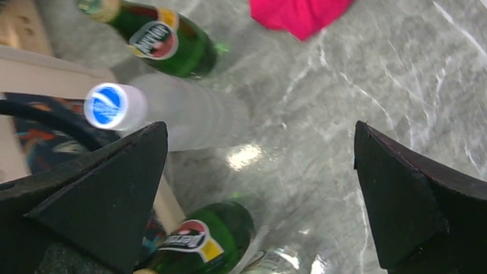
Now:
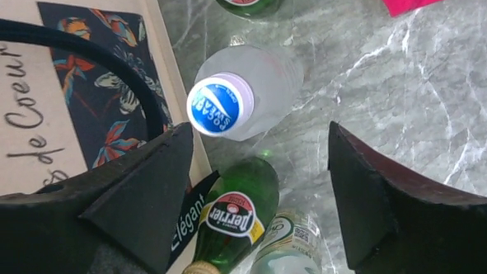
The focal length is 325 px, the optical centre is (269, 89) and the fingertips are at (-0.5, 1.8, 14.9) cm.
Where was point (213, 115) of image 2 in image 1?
[103, 110]
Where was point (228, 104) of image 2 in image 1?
[113, 98]
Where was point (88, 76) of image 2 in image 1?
[50, 144]
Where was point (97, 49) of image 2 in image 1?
[58, 118]
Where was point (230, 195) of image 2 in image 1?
[186, 223]
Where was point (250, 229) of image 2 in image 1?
[202, 246]
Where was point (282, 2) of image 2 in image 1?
[215, 60]
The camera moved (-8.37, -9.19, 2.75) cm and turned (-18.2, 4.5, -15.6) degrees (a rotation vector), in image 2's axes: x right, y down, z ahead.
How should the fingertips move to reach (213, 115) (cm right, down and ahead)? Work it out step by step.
Same point in image 1: (103, 110)
Lens distortion: small
With the camera's turn undone = (103, 110) rotated by (18.2, -4.5, 15.6) degrees = (75, -50)
Parallax in y = -50 − 115 = -165 px
Pixels from centre = -50 − 89 = -139 px
Depth = (focal length × move down − pixels from centre × move ahead) ÷ parallax = (325 × (-9.19) − (-139) × 2.75) ÷ (-165) = (-2986.75 − (-382.25)) ÷ (-165) = -2604.5 ÷ (-165) = 15.8 cm
Right of the camera = (x − centre x) × depth ÷ focal length = (213 − 269) × 15.8 ÷ 325 = -2.7 cm
Down from the camera = (y − centre y) × depth ÷ focal length = (115 − 89) × 15.8 ÷ 325 = 1.3 cm
Offset = (right, down, depth) − fingertips = (-2.7, 1.3, 15.8) − (-0.5, 1.8, 14.9) = (-2.2, -0.5, 0.9) cm
Between the fingers? maybe
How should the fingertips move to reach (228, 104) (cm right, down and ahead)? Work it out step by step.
Same point in image 1: (113, 98)
Lens distortion: small
With the camera's turn undone = (113, 98) rotated by (18.2, -4.5, 15.6) degrees = (87, -61)
Parallax in y = -61 − 104 = -165 px
Pixels from centre = -61 − 89 = -150 px
Depth = (focal length × move down − pixels from centre × move ahead) ÷ parallax = (325 × (-9.19) − (-150) × 2.75) ÷ (-165) = (-2986.75 − (-412.5)) ÷ (-165) = -2574.25 ÷ (-165) = 15.6 cm
Right of the camera = (x − centre x) × depth ÷ focal length = (228 − 269) × 15.6 ÷ 325 = -2.0 cm
Down from the camera = (y − centre y) × depth ÷ focal length = (104 − 89) × 15.6 ÷ 325 = 0.7 cm
Offset = (right, down, depth) − fingertips = (-2.0, 0.7, 15.6) − (-0.5, 1.8, 14.9) = (-1.5, -1.1, 0.7) cm
Between the fingers? maybe
